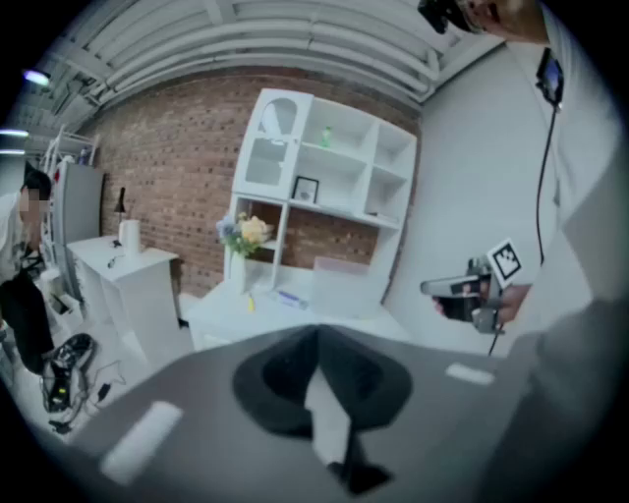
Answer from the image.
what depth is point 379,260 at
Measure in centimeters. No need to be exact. Approx. 103 cm
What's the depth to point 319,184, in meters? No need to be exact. Approx. 0.96 m
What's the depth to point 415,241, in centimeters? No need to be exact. Approx. 110 cm
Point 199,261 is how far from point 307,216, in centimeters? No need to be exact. Approx. 97 cm
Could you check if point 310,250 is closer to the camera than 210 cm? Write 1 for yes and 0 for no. 1
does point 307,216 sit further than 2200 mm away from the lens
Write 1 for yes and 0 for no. 0
